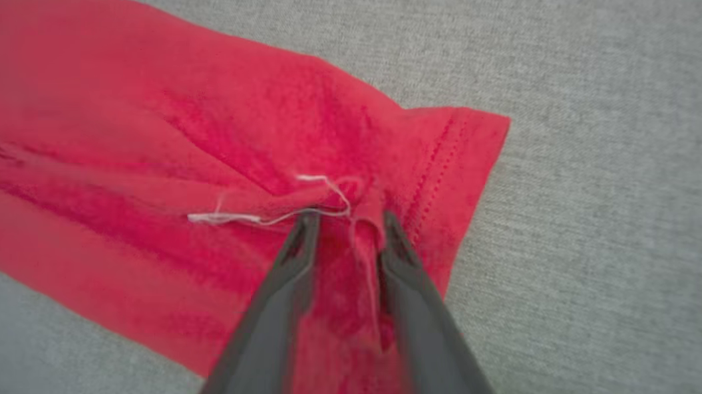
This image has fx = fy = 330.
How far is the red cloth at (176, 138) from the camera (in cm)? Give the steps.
Physical span: about 13.5 cm
Edge pixels: (116, 331), (211, 31)
Span in the image = sqrt((211 - 116)^2 + (331 - 31)^2) = 315 px
Depth = focal length * physical span / span in the image = 330 * 13.5 / 315 = 14.1 cm
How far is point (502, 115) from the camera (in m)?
0.117
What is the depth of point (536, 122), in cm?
11.4
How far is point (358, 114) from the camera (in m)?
0.117
